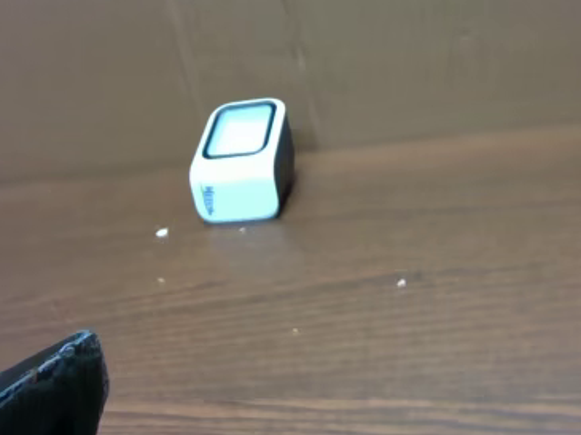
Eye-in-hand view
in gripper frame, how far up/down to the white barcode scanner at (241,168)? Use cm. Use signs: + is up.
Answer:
-13.6
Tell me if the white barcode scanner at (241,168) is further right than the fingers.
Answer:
No.
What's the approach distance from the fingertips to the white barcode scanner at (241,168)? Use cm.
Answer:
38.9
